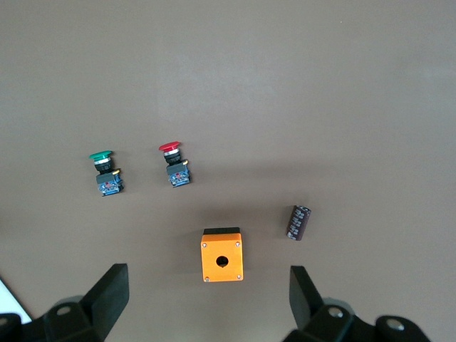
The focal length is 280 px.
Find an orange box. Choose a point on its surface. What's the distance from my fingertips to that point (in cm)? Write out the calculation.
Where the fingertips would meet: pixel (211, 272), depth ≈ 16.4 cm
Orange box: pixel (221, 242), depth ≈ 48.6 cm
Forward = object depth − fingertip depth = 48.6 − 16.4 = 32.2 cm
Right of the fingertips ≈ -0.4 cm
Down from the fingertips ≈ 6.5 cm
Distance = √(forward² + right² + down²) = √(32.2² + (-0.4)² + 6.5²) = 32.9 cm
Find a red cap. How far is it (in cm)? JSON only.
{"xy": [169, 146], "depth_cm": 48.3}
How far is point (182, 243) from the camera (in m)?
0.55
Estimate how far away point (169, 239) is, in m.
0.55
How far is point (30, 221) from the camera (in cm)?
53.8
